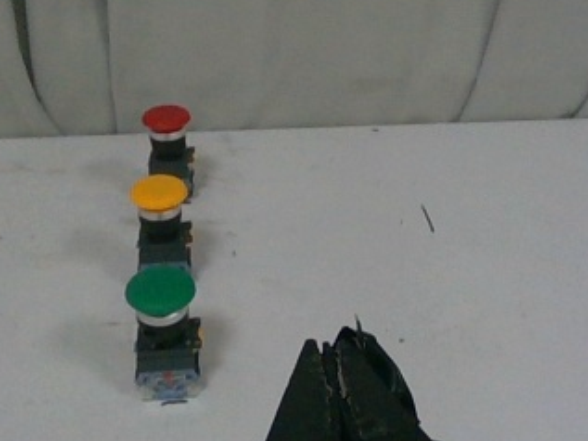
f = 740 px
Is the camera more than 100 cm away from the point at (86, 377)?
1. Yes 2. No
2. No
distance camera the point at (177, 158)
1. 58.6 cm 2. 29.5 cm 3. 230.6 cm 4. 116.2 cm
1. 58.6 cm
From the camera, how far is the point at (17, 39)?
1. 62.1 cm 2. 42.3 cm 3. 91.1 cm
1. 62.1 cm
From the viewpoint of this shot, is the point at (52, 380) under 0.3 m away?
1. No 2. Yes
1. No
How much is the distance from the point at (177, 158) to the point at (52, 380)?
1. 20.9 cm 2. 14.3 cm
1. 20.9 cm
